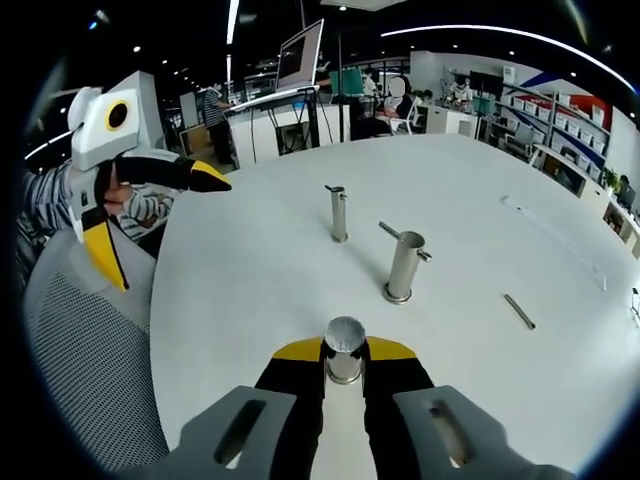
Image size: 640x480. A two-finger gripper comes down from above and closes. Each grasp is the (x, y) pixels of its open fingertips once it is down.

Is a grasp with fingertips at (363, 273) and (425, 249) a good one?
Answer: Yes

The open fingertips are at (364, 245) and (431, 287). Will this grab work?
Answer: Yes

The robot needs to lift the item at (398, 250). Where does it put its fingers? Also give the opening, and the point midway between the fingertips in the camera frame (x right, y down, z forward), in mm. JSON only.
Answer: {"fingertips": [[358, 246], [438, 285]], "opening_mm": 74, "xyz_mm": [50, 16, 161]}

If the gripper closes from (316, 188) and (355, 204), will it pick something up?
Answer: No

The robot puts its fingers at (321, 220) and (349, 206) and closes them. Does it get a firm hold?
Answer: Yes

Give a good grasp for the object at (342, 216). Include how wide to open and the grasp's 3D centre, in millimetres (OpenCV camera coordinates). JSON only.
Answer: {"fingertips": [[314, 216], [360, 211]], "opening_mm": 49, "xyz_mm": [5, -33, 224]}

